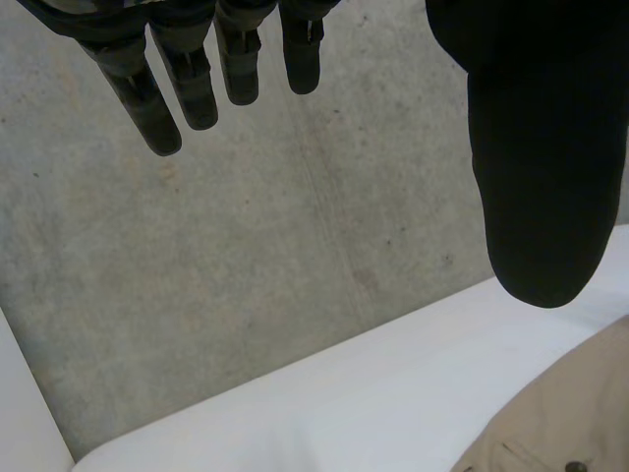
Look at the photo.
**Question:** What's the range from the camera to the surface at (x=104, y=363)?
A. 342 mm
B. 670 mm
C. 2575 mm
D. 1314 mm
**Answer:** B

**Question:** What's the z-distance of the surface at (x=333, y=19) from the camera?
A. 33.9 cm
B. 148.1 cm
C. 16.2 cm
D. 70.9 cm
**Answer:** D

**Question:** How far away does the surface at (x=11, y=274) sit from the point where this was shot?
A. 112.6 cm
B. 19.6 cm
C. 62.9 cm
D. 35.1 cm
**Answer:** C

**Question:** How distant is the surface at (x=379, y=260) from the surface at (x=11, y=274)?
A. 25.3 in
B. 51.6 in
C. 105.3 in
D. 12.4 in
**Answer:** A

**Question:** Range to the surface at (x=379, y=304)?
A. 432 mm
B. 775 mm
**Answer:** B

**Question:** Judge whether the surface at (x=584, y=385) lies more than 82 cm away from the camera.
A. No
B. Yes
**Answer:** A

